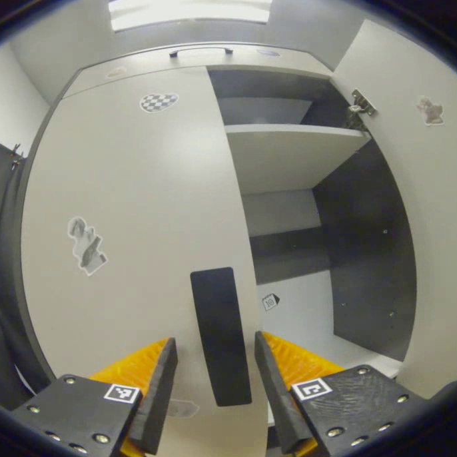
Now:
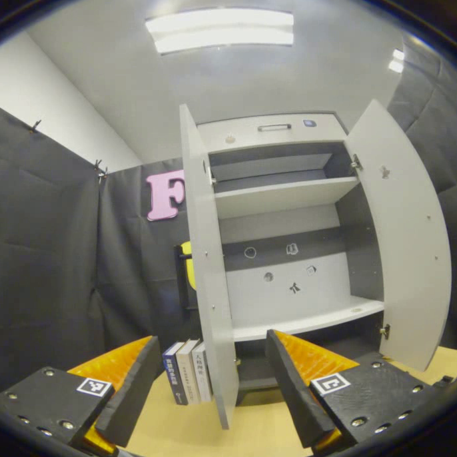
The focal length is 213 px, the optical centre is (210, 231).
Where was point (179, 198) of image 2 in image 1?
hidden
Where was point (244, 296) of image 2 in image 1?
hidden
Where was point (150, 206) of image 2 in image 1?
hidden
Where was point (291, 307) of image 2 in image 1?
hidden
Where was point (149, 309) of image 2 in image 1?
hidden
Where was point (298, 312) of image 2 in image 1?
hidden
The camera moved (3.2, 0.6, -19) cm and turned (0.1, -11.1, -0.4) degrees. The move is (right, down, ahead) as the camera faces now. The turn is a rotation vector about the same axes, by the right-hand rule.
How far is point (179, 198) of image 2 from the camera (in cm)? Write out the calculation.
Match in image 1: hidden, so can't triangulate
Estimated depth ≈ 102.0 cm
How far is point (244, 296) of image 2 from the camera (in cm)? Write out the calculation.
Match in image 1: hidden, so can't triangulate
Estimated depth ≈ 73.8 cm
